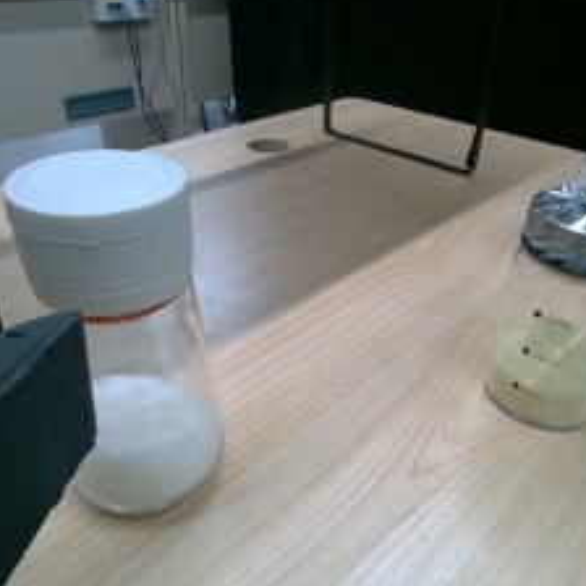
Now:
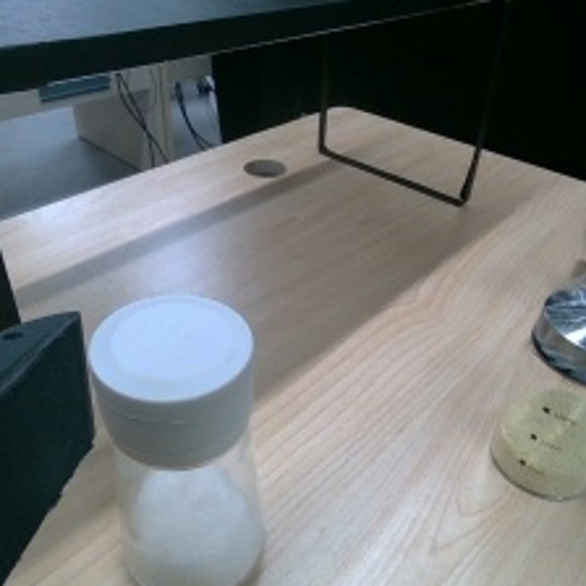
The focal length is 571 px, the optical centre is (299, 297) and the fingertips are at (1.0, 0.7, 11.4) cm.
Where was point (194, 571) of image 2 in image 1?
[136, 467]
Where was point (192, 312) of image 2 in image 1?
[123, 154]
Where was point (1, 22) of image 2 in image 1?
out of view
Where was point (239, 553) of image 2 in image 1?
[190, 459]
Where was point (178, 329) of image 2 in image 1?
[103, 164]
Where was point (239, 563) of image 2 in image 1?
[190, 470]
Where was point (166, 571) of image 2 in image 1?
[103, 465]
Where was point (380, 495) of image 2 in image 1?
[358, 421]
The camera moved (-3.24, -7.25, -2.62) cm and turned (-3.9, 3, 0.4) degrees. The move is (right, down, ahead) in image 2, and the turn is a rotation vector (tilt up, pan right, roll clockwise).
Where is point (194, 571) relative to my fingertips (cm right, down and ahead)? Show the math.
Match in image 1: (136, 467)
Lens distortion: small
Corrected for the turn = (136, 467) rotated by (3.9, -3, -0.4) degrees = (107, 429)
Disparity in y = 429 - 571 = -142 px
Pixels from centre = 429 - 297 = 132 px
Depth = (focal length · move down - pixels from centre · move ahead) / disparity = (571 · (-7.25) - 132 · (-2.62)) / (-142) = (-4139.75 - (-345.84)) / (-142) = -3793.91 / (-142) = 26.7 cm
Right of the camera = (x - centre x) · depth / focal length = (194 - 299) · 26.7 / 571 = -4.9 cm
Down from the camera = (y - centre y) · depth / focal length = (571 - 297) · 26.7 / 571 = 12.8 cm
From the fingertips = (right, down, depth) - fingertips = (-4.9, 12.8, 26.7) - (1.0, 0.7, 11.4) = (-5.9, 12.1, 15.3) cm
Would the fingertips close on that exact spot? no
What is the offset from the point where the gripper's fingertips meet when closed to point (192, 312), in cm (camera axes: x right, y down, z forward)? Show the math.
Match in image 1: (123, 154)
Lens distortion: small
Corrected for the turn = (123, 154) rotated by (3.9, -3, -0.4) degrees = (85, 110)
Disparity in y = 110 - 312 = -202 px
Pixels from centre = 110 - 297 = -187 px
Depth = (focal length · move down - pixels from centre · move ahead) / disparity = (571 · (-7.25) - (-187) · (-2.62)) / (-202) = (-4139.75 - 489.94) / (-202) = -4629.69 / (-202) = 22.9 cm
Right of the camera = (x - centre x) · depth / focal length = (192 - 299) · 22.9 / 571 = -4.3 cm
Down from the camera = (y - centre y) · depth / focal length = (312 - 297) · 22.9 / 571 = 0.6 cm
From the fingertips = (right, down, depth) - fingertips = (-4.3, 0.6, 22.9) - (1.0, 0.7, 11.4) = (-5.3, -0.1, 11.5) cm
Would the fingertips close on that exact spot? no
